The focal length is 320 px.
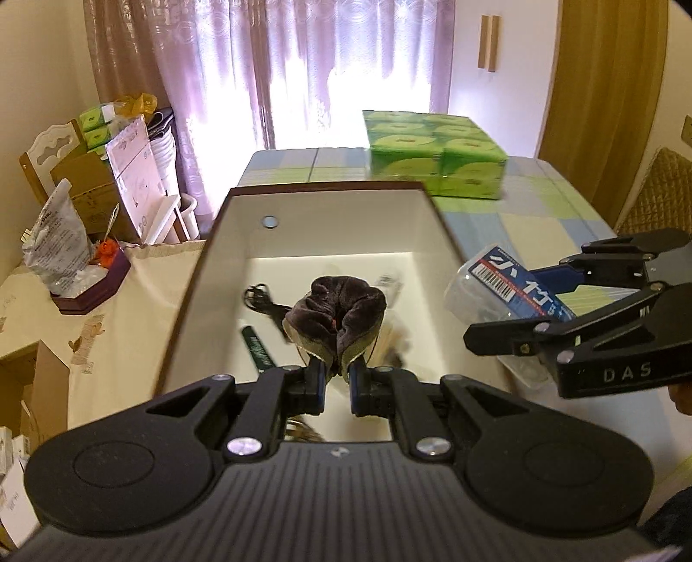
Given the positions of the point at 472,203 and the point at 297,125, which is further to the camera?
the point at 297,125

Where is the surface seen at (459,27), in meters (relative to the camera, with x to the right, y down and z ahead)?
(0.519, -1.075, 1.028)

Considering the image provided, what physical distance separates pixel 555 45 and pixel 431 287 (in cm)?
75.6

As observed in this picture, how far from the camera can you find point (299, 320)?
0.396ft

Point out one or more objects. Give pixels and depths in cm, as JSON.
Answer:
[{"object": "box", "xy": [216, 276], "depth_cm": 32.0}]

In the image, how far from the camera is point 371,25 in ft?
3.814

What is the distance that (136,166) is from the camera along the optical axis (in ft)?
3.305

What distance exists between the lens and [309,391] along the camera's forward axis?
9.5 centimetres

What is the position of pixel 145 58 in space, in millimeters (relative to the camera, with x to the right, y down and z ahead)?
(-993, -1099, 1141)

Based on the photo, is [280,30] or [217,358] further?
[280,30]

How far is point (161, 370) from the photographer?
202 mm

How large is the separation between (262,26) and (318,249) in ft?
4.372

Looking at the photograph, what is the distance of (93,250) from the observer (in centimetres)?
83.8

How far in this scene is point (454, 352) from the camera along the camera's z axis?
0.994 feet

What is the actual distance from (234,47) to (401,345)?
152.2cm

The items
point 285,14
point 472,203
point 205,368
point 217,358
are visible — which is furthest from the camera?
point 285,14

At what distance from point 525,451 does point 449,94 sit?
1665 millimetres

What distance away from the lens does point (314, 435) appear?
0.877 feet
